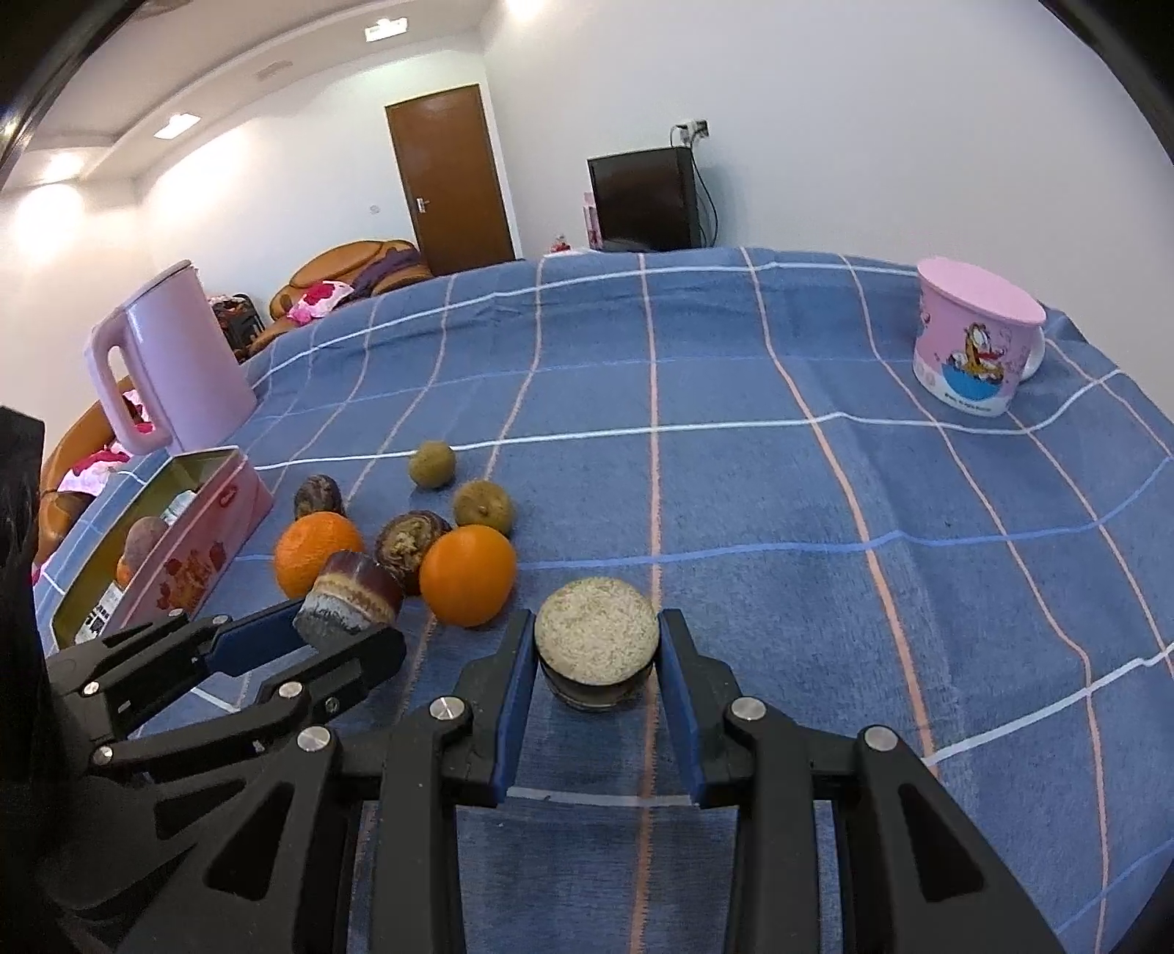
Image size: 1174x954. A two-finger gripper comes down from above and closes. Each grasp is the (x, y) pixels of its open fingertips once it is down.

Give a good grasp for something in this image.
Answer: [[401, 495], [468, 451]]

